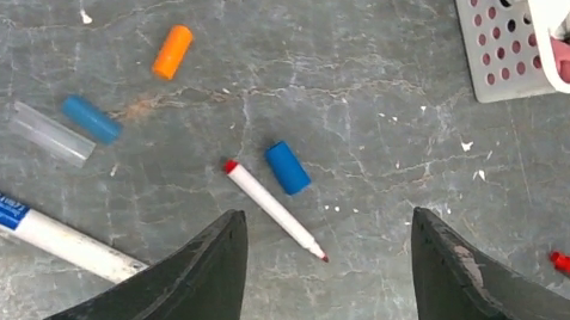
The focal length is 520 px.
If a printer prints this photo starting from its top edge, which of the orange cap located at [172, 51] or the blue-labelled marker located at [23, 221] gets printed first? The orange cap.
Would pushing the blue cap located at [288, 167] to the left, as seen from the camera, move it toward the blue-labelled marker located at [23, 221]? Yes.
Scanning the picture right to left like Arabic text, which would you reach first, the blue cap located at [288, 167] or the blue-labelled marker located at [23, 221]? The blue cap.
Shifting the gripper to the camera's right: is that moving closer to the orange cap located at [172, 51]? No.
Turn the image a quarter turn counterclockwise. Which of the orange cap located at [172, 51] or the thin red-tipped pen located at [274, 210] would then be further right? The thin red-tipped pen.
